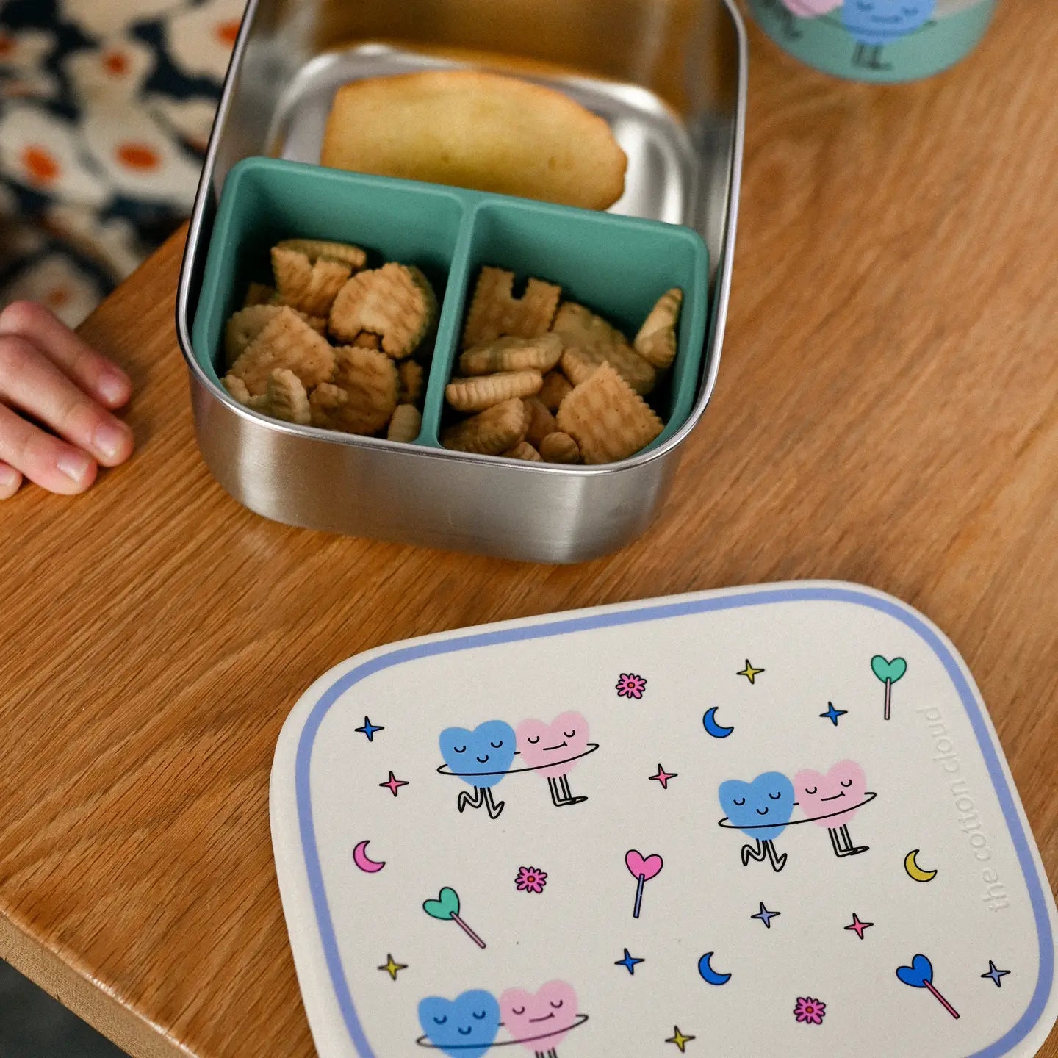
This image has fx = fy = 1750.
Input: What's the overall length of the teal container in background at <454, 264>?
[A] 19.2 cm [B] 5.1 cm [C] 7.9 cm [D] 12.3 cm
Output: [D]
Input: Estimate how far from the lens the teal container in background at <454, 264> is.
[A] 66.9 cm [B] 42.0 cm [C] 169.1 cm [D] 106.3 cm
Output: [B]
